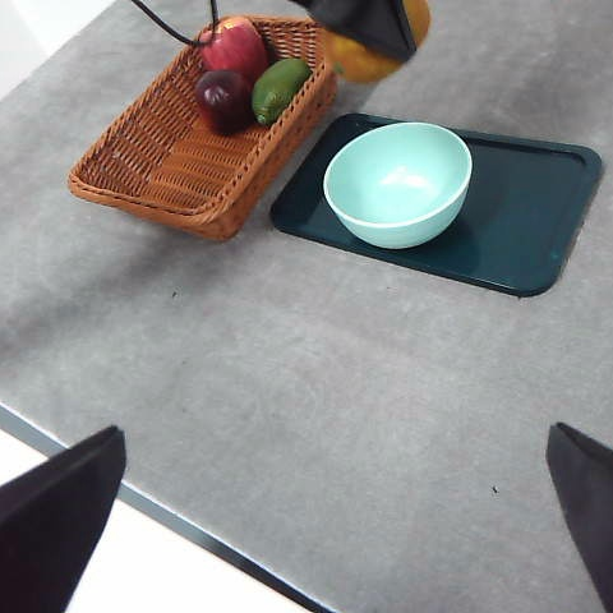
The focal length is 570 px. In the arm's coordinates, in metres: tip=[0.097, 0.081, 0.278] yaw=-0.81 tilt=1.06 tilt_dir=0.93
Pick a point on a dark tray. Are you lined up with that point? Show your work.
Dark tray: at (508, 242)
Where the gripper would land, going straight down: below the picture
Offset right in the picture ≈ 0.072 m
Offset up in the picture ≈ 0.279 m
Picture right, in the arm's axes = (cos(yaw), sin(yaw)) = (cos(-0.81), sin(-0.81)) = (0.689, -0.724)
Picture up, in the arm's axes = (-sin(yaw), cos(yaw)) = (0.724, 0.689)
Move = offset right × picture right + offset up × picture up = 0.072 × (0.689, -0.724) + 0.279 × (0.724, 0.689) = (0.252, 0.140) m
New position = tip + move = (0.097, 0.081) + (0.252, 0.140) = (0.349, 0.221) m
Distance to move = √(0.252² + 0.140²) = 0.288 m
Lined up (within 0.02 m)? 0.288 ≥ 0.02, so no
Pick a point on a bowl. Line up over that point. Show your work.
Bowl: at (395, 185)
Where the gripper would land, going straight down: below the picture
Offset right in the picture ≈ -0.014 m
Offset up in the picture ≈ 0.354 m
Picture right, in the arm's axes = (cos(yaw), sin(yaw)) = (cos(-0.81), sin(-0.81)) = (0.689, -0.724)
Picture up, in the arm's axes = (-sin(yaw), cos(yaw)) = (0.724, 0.689)
Move = offset right × picture right + offset up × picture up = -0.014 × (0.689, -0.724) + 0.354 × (0.724, 0.689) = (0.247, 0.254) m
New position = tip + move = (0.097, 0.081) + (0.247, 0.254) = (0.344, 0.335) m
Distance to move = √(0.247² + 0.254²) = 0.354 m
Lined up before the move (within 0.02 m)? 0.354 ≥ 0.02, so no
